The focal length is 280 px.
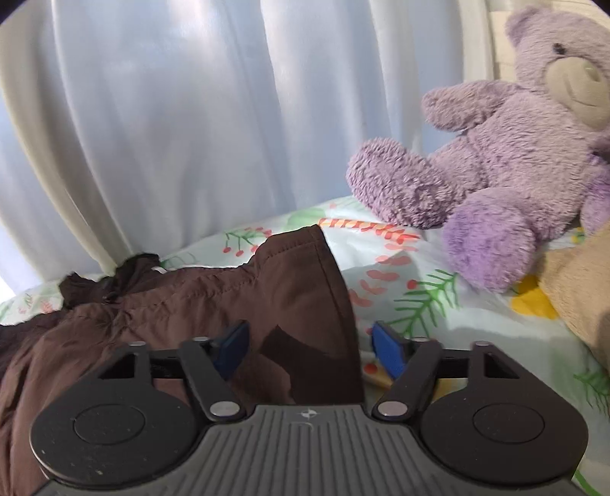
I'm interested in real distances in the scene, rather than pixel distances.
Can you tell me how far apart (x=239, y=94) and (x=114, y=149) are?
0.754 feet

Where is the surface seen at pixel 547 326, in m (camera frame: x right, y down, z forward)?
(0.199, 0.052, 0.175)

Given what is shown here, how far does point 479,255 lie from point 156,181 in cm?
48.2

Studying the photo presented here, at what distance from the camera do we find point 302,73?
345 millimetres

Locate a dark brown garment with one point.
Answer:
[191, 305]

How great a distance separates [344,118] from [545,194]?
0.308 m

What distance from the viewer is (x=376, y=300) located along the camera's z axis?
0.240 metres

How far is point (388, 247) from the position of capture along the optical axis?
283 millimetres

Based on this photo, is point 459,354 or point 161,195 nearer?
point 459,354

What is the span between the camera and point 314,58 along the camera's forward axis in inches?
12.95

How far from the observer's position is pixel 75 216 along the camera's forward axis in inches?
15.14

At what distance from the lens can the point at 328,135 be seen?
418mm

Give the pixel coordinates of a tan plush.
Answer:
(580,290)

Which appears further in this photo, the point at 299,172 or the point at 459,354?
the point at 299,172

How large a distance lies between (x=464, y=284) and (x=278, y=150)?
343mm

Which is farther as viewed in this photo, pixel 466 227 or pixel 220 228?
pixel 220 228

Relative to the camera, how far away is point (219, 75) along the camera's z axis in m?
0.331

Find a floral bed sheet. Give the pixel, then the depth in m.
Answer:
(439, 305), 0.217 m

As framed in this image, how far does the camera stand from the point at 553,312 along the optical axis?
18.2 cm

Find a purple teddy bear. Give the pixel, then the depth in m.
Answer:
(515, 153), 0.242 m

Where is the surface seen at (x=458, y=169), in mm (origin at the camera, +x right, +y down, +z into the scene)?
(167, -109, 280)
